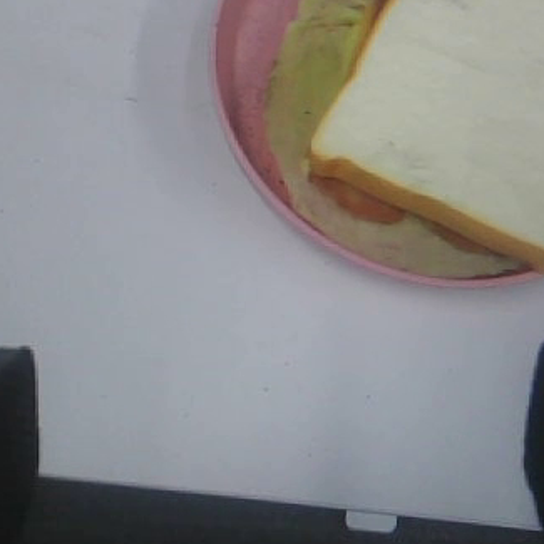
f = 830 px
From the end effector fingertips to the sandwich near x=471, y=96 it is 247 mm.
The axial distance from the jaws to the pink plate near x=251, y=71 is 284 mm.
